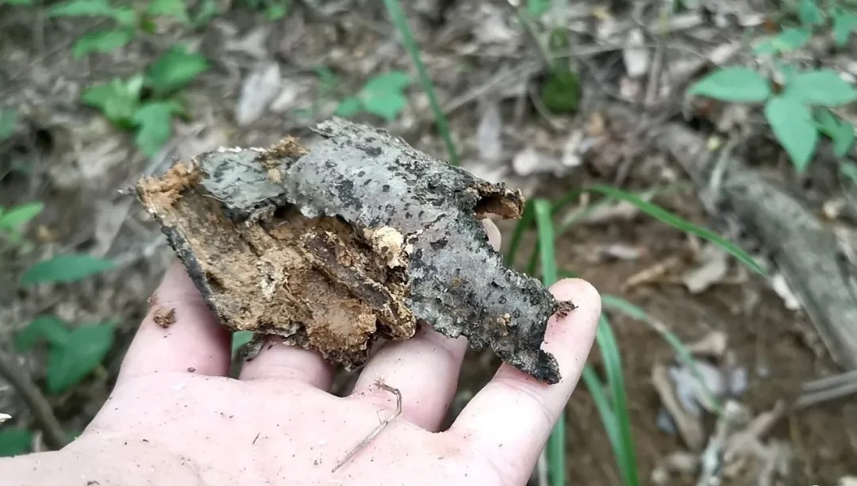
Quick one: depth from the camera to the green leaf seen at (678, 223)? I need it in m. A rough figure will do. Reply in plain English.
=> In camera coordinates, the green leaf seen at (678, 223) has a depth of 0.37 m.
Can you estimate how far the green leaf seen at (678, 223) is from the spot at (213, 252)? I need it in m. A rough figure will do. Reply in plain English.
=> Between the spot at (213, 252) and the green leaf seen at (678, 223), the distance is 0.19 m.
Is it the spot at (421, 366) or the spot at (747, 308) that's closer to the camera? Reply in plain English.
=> From the camera's viewpoint, the closer of the spot at (421, 366) and the spot at (747, 308) is the spot at (421, 366).
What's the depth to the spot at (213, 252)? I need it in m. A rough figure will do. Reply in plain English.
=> From where the picture was taken, the spot at (213, 252) is about 0.36 m away.
